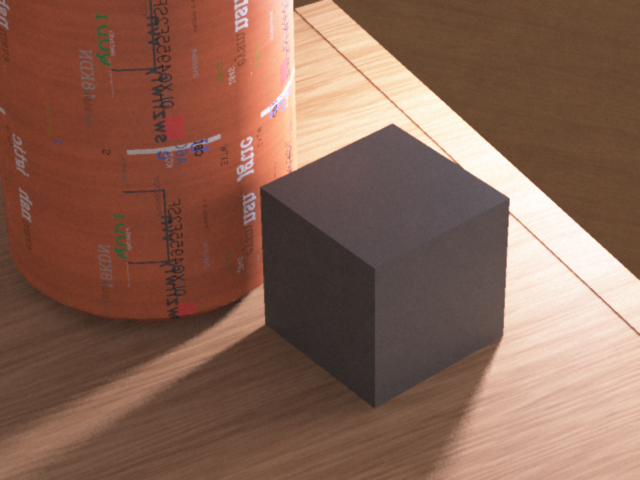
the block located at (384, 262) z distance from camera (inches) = 22.4
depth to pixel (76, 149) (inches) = 23.1
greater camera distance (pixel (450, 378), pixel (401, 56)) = pixel (401, 56)
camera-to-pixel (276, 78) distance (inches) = 23.6
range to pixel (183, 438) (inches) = 23.1
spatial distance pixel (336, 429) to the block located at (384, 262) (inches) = 2.1
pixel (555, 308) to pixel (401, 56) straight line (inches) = 115.8
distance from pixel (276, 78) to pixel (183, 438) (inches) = 4.1
